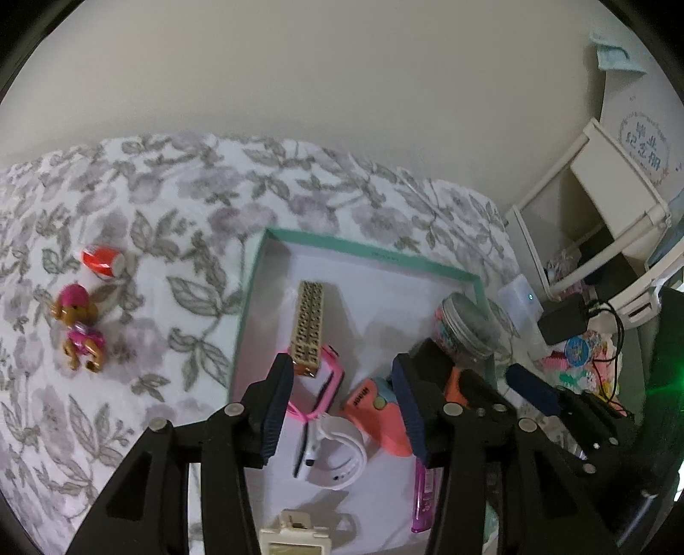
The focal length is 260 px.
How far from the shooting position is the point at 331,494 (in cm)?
16.0

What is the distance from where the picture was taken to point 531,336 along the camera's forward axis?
274 mm

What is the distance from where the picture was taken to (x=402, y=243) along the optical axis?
0.287 metres

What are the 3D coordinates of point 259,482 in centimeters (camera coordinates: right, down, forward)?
(-6.0, 14.0, 15.0)

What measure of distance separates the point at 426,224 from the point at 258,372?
0.263 meters

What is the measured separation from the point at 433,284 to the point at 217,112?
0.371m

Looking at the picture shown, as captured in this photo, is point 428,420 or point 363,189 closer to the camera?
point 428,420

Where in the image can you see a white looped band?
(342, 453)

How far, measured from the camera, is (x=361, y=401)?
179 millimetres

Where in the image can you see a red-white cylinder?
(103, 261)

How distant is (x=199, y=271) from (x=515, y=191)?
547mm

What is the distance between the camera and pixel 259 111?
0.290 metres

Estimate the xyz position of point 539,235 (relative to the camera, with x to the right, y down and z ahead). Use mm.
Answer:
(503, -148, 517)

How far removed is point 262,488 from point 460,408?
0.528 feet

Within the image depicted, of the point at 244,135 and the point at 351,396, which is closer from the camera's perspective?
the point at 351,396

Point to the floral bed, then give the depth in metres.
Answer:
[171, 192], 0.235 metres

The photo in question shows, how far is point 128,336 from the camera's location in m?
0.167

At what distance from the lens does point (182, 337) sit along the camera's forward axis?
0.600 ft

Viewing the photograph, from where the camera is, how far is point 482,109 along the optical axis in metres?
0.281
